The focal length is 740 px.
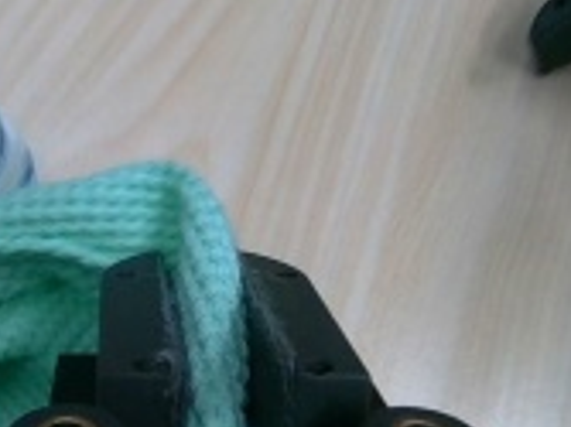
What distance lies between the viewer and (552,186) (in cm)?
21.2

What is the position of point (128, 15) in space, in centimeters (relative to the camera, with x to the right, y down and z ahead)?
(-4.4, -5.5, 20.5)

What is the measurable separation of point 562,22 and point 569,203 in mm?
47

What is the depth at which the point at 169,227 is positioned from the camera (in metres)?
0.10

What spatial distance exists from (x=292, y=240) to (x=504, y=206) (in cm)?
5.8

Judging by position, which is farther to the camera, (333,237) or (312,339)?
(333,237)

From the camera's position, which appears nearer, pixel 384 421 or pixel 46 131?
pixel 384 421

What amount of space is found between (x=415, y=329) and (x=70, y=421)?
11.8 centimetres

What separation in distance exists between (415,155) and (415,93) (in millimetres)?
22

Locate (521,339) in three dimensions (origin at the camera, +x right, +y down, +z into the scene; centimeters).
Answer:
(5.3, 2.9, 18.3)

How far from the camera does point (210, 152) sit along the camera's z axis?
0.19 m

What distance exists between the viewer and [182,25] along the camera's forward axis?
0.684 feet

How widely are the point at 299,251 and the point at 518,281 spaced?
0.05 m

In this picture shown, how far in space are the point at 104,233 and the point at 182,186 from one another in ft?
0.04

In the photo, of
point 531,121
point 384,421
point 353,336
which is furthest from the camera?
point 531,121

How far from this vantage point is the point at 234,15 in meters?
0.22

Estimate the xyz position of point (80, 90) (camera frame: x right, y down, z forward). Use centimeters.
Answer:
(-5.3, -3.2, 18.7)

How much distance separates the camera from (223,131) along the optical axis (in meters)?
0.19

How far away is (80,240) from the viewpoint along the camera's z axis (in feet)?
0.33

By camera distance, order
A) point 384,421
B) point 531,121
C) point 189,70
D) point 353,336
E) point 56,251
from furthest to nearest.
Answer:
point 531,121
point 189,70
point 353,336
point 56,251
point 384,421

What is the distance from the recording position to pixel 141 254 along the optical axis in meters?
0.10

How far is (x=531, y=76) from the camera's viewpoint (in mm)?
233

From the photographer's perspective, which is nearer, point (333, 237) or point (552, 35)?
point (333, 237)
